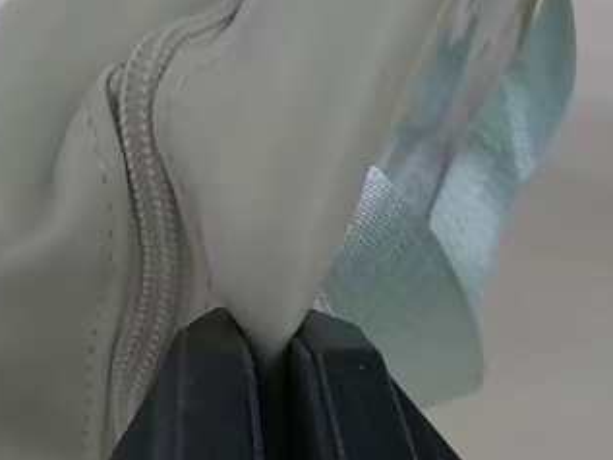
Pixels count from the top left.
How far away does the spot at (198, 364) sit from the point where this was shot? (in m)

0.074 m.

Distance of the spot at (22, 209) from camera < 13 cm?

yes

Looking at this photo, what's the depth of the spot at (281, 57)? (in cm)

9.7 cm from the camera.

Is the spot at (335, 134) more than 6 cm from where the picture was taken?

yes

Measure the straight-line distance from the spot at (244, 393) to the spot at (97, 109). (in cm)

I get 4.8 cm.

